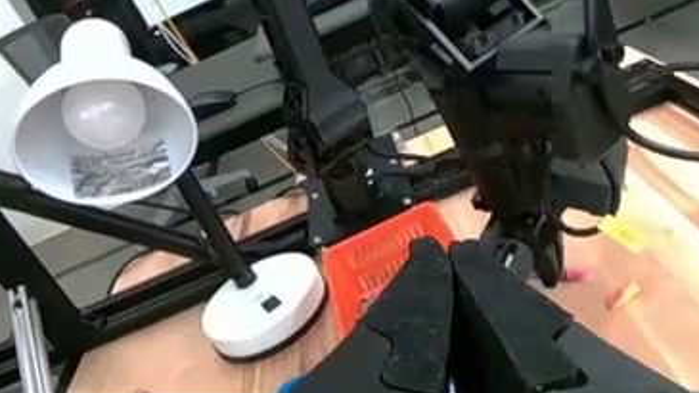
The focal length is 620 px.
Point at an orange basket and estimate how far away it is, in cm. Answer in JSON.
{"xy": [364, 263], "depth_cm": 58.7}
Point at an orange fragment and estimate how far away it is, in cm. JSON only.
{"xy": [623, 296], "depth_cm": 47.0}
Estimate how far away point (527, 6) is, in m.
0.40
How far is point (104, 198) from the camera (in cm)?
50.5
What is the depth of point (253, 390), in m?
0.54
